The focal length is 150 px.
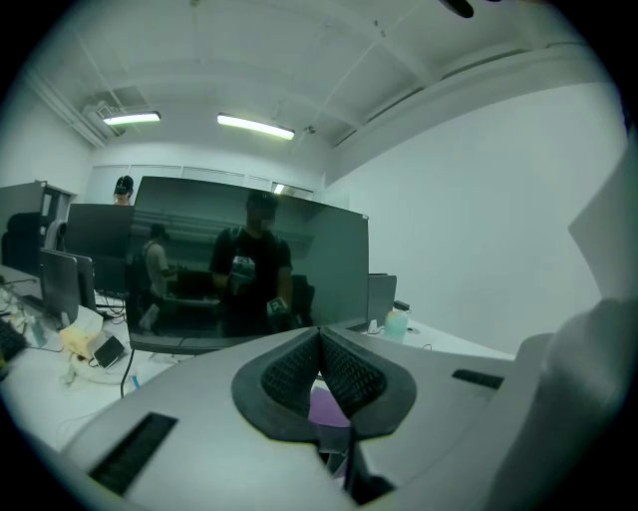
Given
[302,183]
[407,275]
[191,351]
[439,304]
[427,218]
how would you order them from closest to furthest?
[191,351], [439,304], [427,218], [407,275], [302,183]

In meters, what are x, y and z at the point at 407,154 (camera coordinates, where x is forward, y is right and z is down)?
(1.631, 1.156, -1.324)

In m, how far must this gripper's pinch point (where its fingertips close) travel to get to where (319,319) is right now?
0.292

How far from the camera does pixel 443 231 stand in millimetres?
1239

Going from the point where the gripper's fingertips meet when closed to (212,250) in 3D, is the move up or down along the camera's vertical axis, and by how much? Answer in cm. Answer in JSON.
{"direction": "up", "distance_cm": 6.1}

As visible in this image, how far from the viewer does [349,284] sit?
1.432 ft

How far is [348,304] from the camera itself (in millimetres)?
428

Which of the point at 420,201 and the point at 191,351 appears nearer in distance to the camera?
the point at 191,351

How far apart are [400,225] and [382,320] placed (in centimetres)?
140.1

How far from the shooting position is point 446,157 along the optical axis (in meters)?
1.181

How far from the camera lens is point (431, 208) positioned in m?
1.362

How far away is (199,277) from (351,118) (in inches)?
139.08

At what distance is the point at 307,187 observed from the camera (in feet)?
10.501

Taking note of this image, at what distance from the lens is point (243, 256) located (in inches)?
11.71

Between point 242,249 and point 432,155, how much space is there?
6.942 feet

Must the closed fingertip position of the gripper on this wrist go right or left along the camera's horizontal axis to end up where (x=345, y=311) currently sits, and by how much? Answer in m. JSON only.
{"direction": "right", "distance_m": 0.066}

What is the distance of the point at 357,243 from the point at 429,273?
1336 mm

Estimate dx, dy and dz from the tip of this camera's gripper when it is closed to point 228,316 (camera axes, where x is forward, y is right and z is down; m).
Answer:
(0.161, -0.196, 0.076)

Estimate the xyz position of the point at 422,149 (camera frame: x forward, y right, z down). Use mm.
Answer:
(1436, 1260, -1294)

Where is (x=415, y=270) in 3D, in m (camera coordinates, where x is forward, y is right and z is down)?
(1.475, 1.028, 0.185)

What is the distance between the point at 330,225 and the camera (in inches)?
16.44

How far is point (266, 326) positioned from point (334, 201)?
3031 millimetres

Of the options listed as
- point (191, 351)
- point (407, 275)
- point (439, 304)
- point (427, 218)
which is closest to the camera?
point (191, 351)

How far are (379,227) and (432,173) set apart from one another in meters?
0.939

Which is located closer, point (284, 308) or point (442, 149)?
point (284, 308)

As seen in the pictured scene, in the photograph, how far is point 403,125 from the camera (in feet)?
5.602
